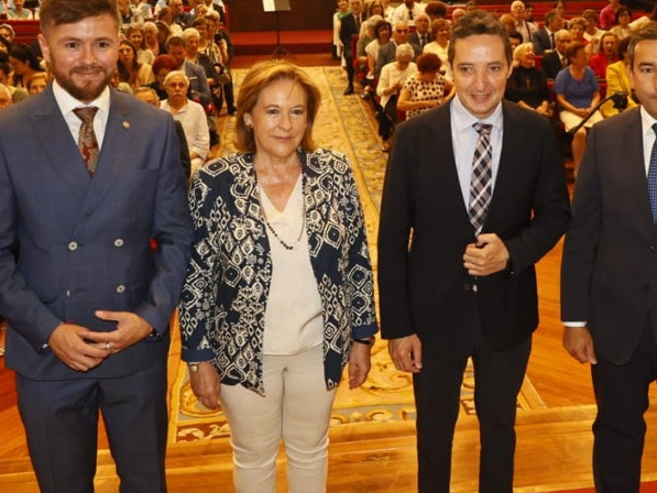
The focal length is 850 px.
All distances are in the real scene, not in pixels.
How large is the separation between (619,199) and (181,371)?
3.18m

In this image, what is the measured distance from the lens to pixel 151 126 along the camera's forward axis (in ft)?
7.10

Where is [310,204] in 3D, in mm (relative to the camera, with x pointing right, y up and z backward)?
(-44, 113, -2246)

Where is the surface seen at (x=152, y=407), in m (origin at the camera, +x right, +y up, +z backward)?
(-0.45, -0.41, -2.26)

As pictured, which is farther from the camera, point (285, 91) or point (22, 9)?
point (22, 9)

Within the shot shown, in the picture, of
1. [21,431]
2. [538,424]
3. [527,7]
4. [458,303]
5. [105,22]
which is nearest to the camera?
[105,22]

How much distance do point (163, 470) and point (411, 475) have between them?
1137mm

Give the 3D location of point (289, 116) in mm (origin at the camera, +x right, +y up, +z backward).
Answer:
(-96, 332, -2160)

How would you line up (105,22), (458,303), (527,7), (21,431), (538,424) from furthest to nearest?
1. (527,7)
2. (21,431)
3. (538,424)
4. (458,303)
5. (105,22)

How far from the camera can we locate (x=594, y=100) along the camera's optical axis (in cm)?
757

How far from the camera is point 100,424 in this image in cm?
456

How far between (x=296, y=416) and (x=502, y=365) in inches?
23.1

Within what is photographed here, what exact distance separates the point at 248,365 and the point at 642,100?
1.25 metres

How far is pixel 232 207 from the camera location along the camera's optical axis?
87.5 inches

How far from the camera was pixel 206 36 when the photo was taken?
10147mm

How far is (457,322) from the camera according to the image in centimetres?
237

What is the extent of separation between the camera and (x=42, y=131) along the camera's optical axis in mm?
2074

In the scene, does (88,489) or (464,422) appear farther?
(464,422)

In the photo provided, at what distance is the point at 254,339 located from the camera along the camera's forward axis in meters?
2.25

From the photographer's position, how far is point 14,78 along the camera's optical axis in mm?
7570

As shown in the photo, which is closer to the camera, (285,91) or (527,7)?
(285,91)

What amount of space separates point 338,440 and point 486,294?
5.42 feet

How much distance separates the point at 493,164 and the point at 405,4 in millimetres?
10974
